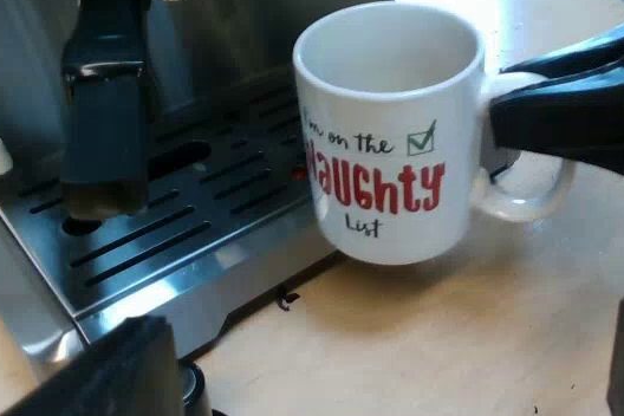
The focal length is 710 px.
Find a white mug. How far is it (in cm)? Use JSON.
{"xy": [377, 205], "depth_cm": 30.8}
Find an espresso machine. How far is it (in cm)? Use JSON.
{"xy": [145, 18], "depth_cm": 25.2}
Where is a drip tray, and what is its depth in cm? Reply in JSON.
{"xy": [225, 231], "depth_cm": 36.1}
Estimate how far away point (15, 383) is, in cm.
35.3
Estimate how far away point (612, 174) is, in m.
0.502
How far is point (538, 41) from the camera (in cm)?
63.4
